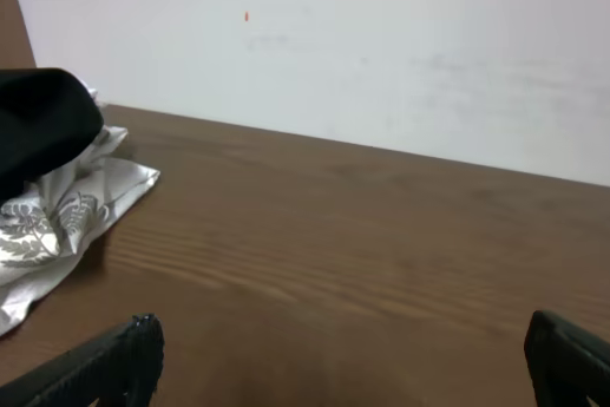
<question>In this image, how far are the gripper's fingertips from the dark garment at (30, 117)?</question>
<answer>Approx. 31.1 centimetres</answer>
